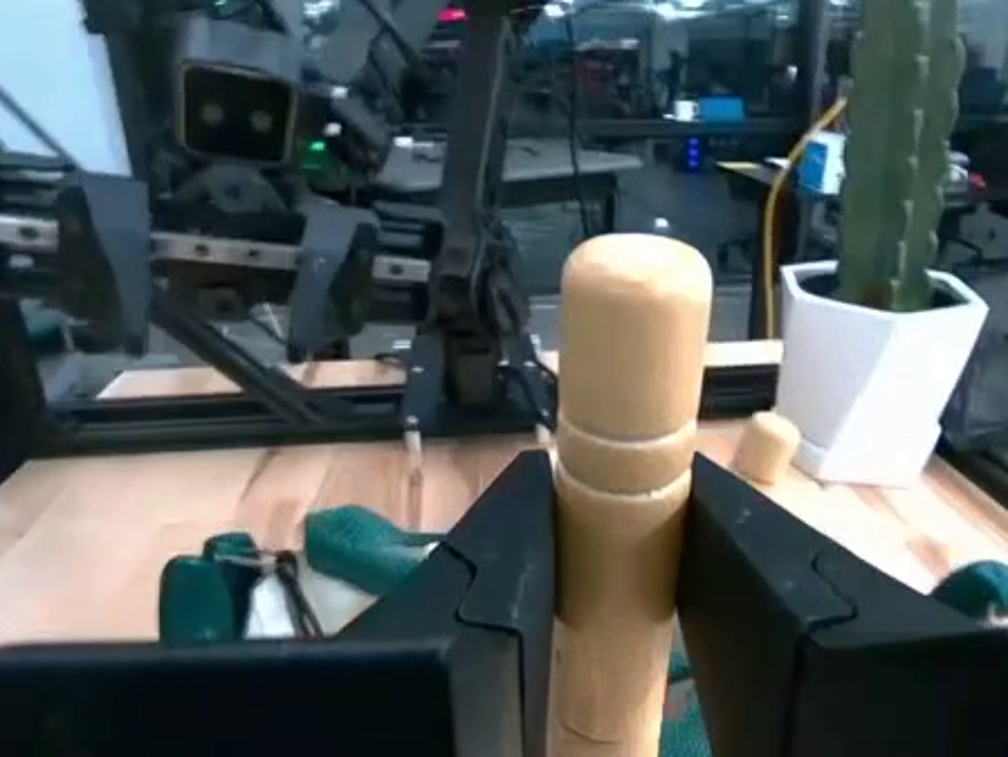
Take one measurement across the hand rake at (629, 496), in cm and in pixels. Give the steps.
True size ≈ 1.6 cm
Edge pixels: (554, 492), (684, 500)
Size in pixels = √((684 - 554)² + (500 - 492)²) = 130 px
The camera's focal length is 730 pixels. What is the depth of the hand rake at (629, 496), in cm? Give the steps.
Distance = focal length · true size / size in pixels = 730 · 1.6 / 130 = 9.0 cm
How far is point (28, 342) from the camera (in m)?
0.546
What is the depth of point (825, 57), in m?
3.508
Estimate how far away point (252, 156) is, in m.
0.310
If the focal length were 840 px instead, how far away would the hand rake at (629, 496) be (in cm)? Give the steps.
Distance = focal length · true size / size in pixels = 840 · 1.6 / 130 = 10.3 cm
